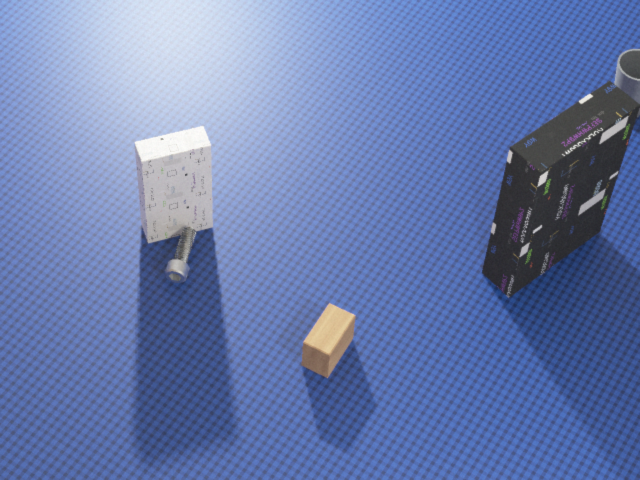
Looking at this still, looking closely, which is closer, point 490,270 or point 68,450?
point 68,450

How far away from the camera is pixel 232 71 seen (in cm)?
230.3

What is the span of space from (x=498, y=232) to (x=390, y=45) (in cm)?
48.2

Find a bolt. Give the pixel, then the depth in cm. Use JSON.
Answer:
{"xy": [181, 257], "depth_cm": 205.3}

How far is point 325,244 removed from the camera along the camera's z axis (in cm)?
210.8

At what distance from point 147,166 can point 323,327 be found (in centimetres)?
31.7

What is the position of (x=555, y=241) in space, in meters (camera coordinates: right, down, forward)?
(0.326, 0.002, 2.043)

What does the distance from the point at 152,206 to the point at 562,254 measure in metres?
0.582

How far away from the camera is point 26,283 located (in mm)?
2044

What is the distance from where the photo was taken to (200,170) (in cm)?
200.7

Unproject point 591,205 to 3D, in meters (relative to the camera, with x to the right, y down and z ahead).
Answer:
(0.376, -0.048, 2.046)

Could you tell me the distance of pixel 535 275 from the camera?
81.81 inches

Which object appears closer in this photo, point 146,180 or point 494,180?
point 146,180

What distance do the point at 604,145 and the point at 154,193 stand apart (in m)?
0.606

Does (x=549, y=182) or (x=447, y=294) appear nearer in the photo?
(x=549, y=182)

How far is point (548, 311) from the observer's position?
205.5 centimetres

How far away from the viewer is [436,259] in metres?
2.100

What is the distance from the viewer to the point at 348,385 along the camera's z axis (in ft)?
6.456
